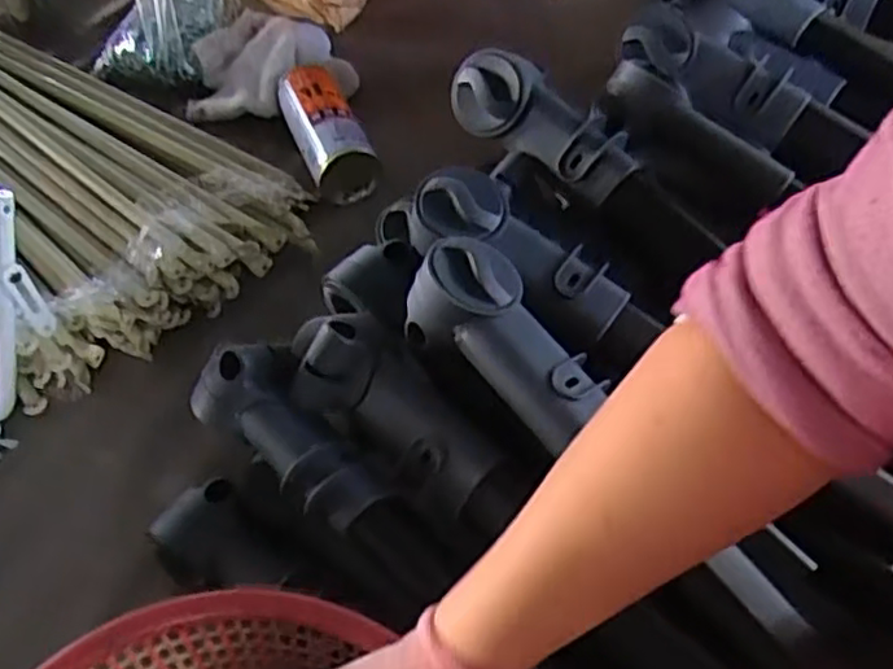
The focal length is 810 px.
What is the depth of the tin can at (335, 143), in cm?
83.7
